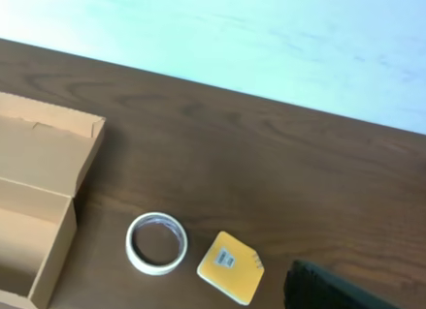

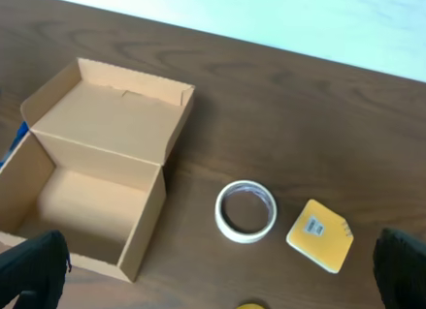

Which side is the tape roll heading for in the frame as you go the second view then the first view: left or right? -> Left.
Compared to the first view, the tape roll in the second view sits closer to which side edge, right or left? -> Right.
